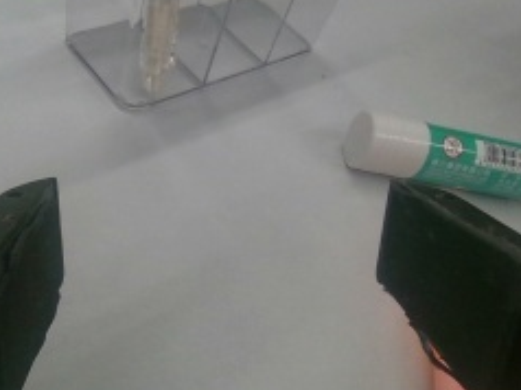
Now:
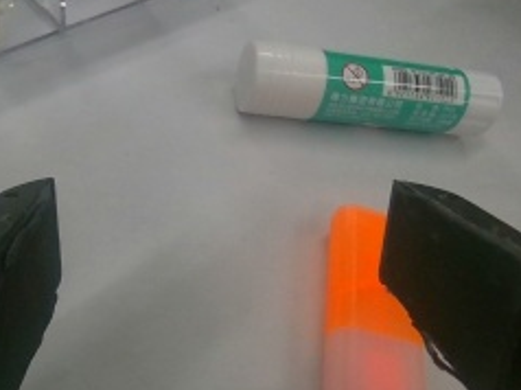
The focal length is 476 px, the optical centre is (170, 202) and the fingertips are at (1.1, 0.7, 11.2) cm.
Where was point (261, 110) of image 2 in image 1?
[369, 167]
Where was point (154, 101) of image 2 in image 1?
[278, 152]
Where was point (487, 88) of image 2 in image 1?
out of view
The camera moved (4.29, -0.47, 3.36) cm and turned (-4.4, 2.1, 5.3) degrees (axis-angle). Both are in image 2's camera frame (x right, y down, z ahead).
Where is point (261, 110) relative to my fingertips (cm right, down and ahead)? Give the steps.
In image 1: (369, 167)
Lens distortion: small
With the camera's turn undone = (369, 167) rotated by (4.4, -2.1, -5.3) degrees = (345, 113)
Parallax in x = 345 - 261 = 84 px
Pixels from centre = 345 - 170 = 175 px
Depth = (focal length · move right - pixels from centre · move ahead) / parallax = (476 · 4.29 - 175 · 3.36) / 84 = (2042.04 - 588) / 84 = 1454.04 / 84 = 17.3 cm
Right of the camera = (x - centre x) · depth / focal length = (261 - 170) · 17.3 / 476 = 3.3 cm
Down from the camera = (y - centre y) · depth / focal length = (110 - 202) · 17.3 / 476 = -3.3 cm
Offset = (right, down, depth) - fingertips = (3.3, -3.3, 17.3) - (1.1, 0.7, 11.2) = (2.2, -4.0, 6.1) cm
Between the fingers? no
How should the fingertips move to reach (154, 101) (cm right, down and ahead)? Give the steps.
In image 1: (278, 152)
Lens distortion: small
With the camera's turn undone = (278, 152) rotated by (4.4, -2.1, -5.3) degrees = (254, 106)
Parallax in x = 254 - 154 = 100 px
Pixels from centre = 254 - 170 = 84 px
Depth = (focal length · move right - pixels from centre · move ahead) / parallax = (476 · 4.29 - 84 · 3.36) / 100 = (2042.04 - 282.24) / 100 = 1759.8 / 100 = 17.6 cm
Right of the camera = (x - centre x) · depth / focal length = (154 - 170) · 17.6 / 476 = -0.6 cm
Down from the camera = (y - centre y) · depth / focal length = (101 - 202) · 17.6 / 476 = -3.7 cm
Offset = (right, down, depth) - fingertips = (-0.6, -3.7, 17.6) - (1.1, 0.7, 11.2) = (-1.7, -4.4, 6.4) cm
Between the fingers? no
